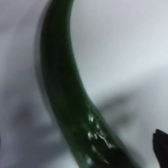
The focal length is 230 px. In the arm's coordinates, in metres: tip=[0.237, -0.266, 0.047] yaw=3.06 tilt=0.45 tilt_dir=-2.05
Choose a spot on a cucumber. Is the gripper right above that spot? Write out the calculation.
Cucumber: at (76, 107)
Where the gripper would land: (77, 138)
Gap right in the picture ≈ 0.000 m
Gap up in the picture ≈ 0.018 m
Picture right, in the arm's axes = (cos(yaw), sin(yaw)) = (cos(3.06), sin(3.06)) = (-0.997, 0.082)
Picture up, in the arm's axes = (-sin(yaw), cos(yaw)) = (-0.082, -0.997)
Move = gap right × picture right + gap up × picture up = 0.000 × (-0.997, 0.082) + 0.018 × (-0.082, -0.997) = (-0.001, -0.018) m
Goal = tip + move = (0.237, -0.266) + (-0.001, -0.018) = (0.236, -0.284) m
Distance to move = √((-0.001)² + (-0.018)²) = 0.018 m
Lined up (within 0.02 m)? 0.018 < 0.02, so yes
